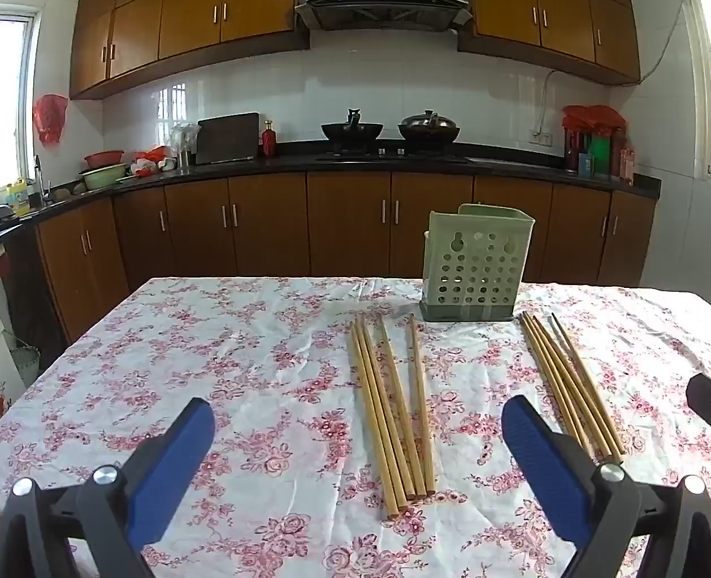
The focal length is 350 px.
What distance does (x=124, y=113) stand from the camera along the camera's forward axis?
188.1cm

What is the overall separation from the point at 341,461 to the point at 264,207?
1.466m

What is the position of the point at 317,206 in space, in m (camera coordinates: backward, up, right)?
(-1.544, 0.374, -0.171)

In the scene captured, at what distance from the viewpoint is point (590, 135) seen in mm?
1617

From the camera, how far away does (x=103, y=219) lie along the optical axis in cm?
150.2

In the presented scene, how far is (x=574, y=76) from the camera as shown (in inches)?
64.38

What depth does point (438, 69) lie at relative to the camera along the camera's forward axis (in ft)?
5.697

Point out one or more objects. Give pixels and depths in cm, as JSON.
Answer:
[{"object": "counter", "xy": [220, 172], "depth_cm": 149.5}]

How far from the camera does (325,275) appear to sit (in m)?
1.679

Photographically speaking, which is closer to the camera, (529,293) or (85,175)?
(529,293)

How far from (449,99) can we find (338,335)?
6.305ft

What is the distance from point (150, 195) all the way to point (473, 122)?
6.154 feet

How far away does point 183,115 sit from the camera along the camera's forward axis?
1901 mm

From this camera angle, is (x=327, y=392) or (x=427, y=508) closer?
(x=427, y=508)

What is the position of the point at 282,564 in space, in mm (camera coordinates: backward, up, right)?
(-160, -168, -46)

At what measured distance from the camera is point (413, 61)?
5.669 ft

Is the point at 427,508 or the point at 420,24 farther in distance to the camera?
the point at 420,24

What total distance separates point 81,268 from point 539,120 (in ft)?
8.990
